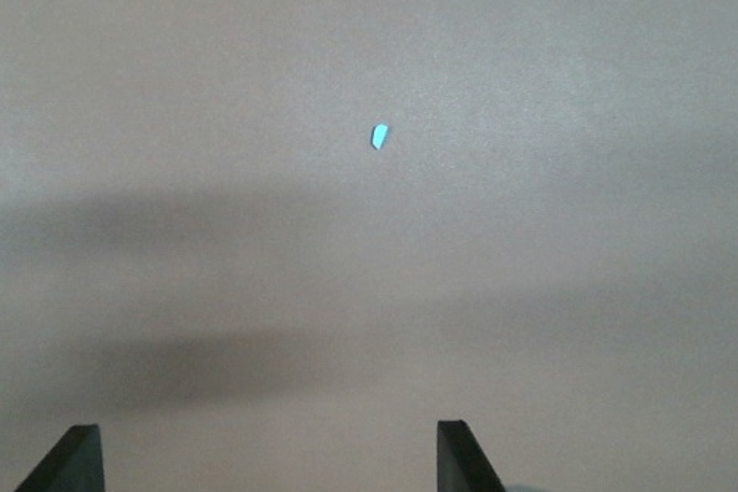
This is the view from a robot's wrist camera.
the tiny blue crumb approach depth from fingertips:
14 centimetres
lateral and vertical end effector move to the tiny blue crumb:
5 centimetres right / 9 centimetres up
